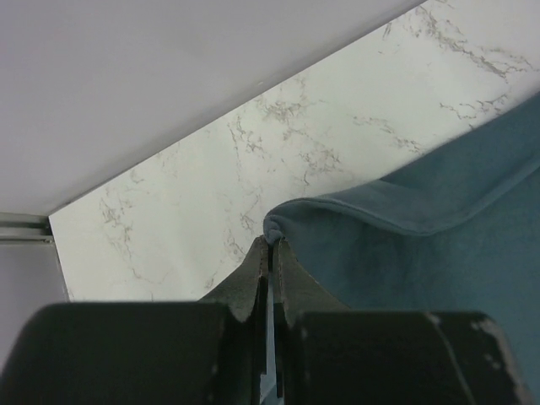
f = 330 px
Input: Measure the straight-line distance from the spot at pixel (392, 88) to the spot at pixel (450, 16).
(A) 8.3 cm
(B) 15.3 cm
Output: (A) 8.3 cm
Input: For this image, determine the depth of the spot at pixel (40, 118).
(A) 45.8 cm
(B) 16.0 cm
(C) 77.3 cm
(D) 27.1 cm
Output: (D) 27.1 cm
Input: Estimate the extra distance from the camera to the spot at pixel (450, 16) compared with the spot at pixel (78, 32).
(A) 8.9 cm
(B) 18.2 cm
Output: (A) 8.9 cm
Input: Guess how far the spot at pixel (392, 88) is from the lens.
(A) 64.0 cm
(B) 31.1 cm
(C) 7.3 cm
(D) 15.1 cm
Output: (B) 31.1 cm
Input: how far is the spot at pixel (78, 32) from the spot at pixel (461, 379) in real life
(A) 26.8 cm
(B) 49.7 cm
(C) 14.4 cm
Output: (A) 26.8 cm
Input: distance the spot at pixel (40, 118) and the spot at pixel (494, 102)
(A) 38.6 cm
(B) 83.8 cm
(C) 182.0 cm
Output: (A) 38.6 cm
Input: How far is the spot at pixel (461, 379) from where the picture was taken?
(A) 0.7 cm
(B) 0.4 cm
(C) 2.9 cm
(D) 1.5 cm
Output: (C) 2.9 cm
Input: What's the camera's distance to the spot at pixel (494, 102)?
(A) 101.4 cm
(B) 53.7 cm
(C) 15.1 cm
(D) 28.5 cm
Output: (D) 28.5 cm
